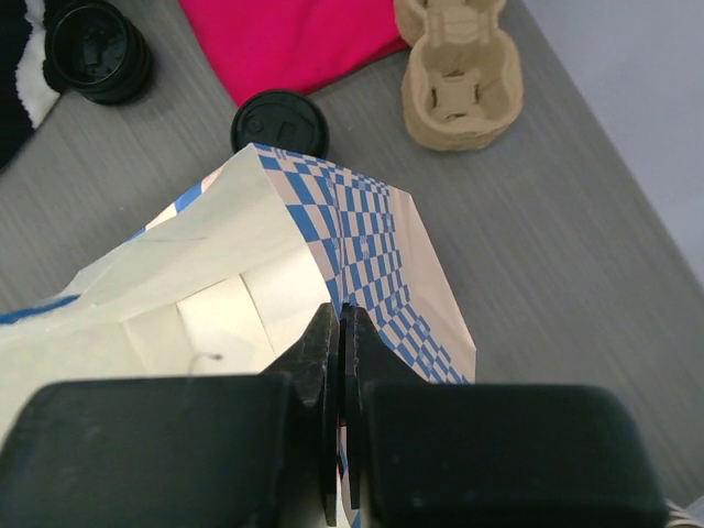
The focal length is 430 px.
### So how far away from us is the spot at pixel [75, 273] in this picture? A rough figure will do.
It's roughly 46 cm from the lens.

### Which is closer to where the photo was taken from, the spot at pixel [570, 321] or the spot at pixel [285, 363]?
The spot at pixel [285, 363] is closer to the camera.

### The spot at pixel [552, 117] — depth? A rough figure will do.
Somewhere near 51 cm.

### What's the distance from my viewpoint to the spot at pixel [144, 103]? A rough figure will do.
Roughly 47 cm from the viewpoint.

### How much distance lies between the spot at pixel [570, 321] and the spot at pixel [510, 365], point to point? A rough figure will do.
Around 9 cm, point to point.

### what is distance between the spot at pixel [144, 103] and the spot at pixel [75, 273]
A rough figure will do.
Estimated: 20 cm.

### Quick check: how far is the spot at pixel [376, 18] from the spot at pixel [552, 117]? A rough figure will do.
It's about 24 cm.

